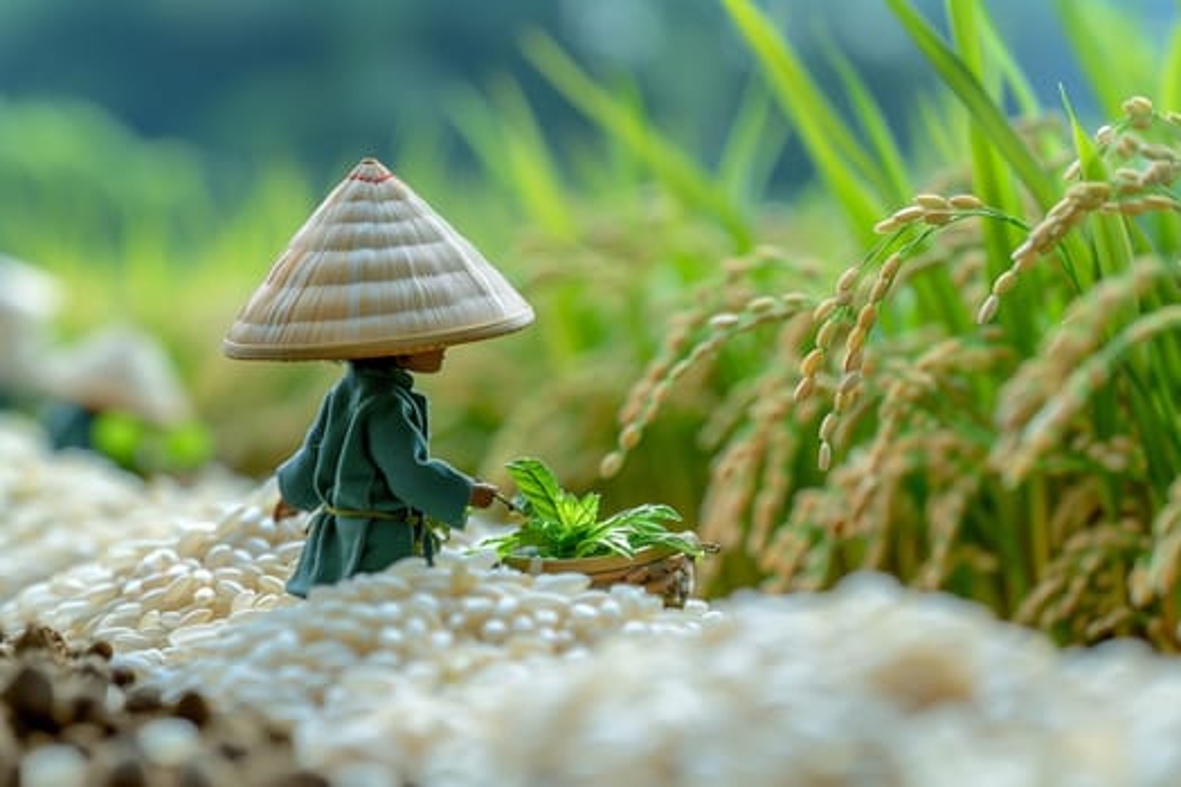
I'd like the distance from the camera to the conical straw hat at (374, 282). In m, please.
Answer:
0.467 meters
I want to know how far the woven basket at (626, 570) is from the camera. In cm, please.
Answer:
49.1 centimeters
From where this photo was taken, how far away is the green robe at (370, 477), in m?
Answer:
0.482 meters
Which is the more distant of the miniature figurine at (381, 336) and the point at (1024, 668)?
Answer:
The miniature figurine at (381, 336)
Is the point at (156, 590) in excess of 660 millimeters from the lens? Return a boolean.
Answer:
False
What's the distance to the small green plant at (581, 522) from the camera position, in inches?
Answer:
19.8 inches
